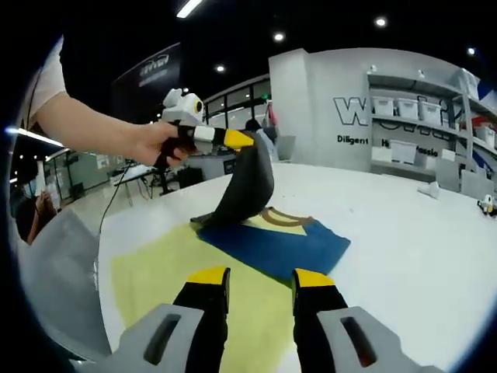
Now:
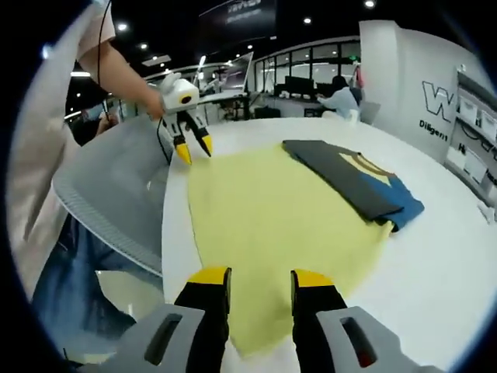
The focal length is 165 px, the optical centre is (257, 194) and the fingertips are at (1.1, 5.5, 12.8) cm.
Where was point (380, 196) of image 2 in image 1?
[303, 246]
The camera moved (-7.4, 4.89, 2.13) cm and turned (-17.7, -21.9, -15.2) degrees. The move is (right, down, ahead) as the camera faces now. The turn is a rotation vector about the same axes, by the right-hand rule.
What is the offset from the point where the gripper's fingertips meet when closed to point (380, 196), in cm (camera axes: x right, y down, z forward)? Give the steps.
Same point in image 1: (303, 246)
Lens distortion: too large to triangulate
Depth ≈ 23.9 cm
Right of the camera ≈ 22.4 cm
Down from the camera ≈ 0.2 cm
From the fingertips = (right, down, depth) − fingertips = (22.4, 0.2, 23.9) − (1.1, 5.5, 12.8) = (21.3, -5.3, 11.1) cm
Is that point where the fingertips would close? no
